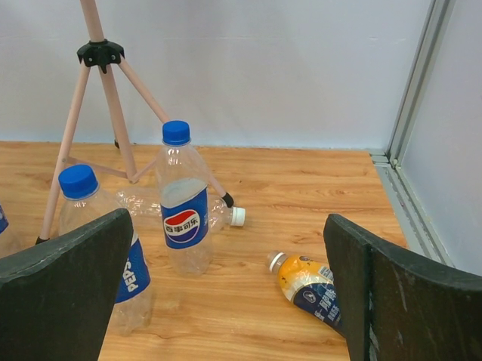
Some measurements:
### What advance is still needed to bring the fingertips level with the blue cap located at x=76, y=177? Answer in cm. Answer in a sentence.
The blue cap located at x=76, y=177 is 9.9 centimetres ahead.

### Relative to my fingertips, how far to the side is the white cap located at x=239, y=211? Answer in cm. Tell me briefly.
From here, 0.5 centimetres right.

### Which way must you shift to be aligned with the blue cap located at x=76, y=177: left or right? Tell me briefly.
Hmm, left.

### Camera view: the yellow bottle located at x=305, y=277 left or right of the gripper? Answer in a sentence.
That's right.

### I want to know how far the yellow bottle located at x=305, y=277 is from the camera. Answer in cm. Tell me briefly.
40.1 centimetres, roughly.

### How far ahead of the fingertips, along the gripper's axis, is the white cap located at x=239, y=211? Answer in cm. Answer in a sentence.
The white cap located at x=239, y=211 is 21.8 centimetres ahead.

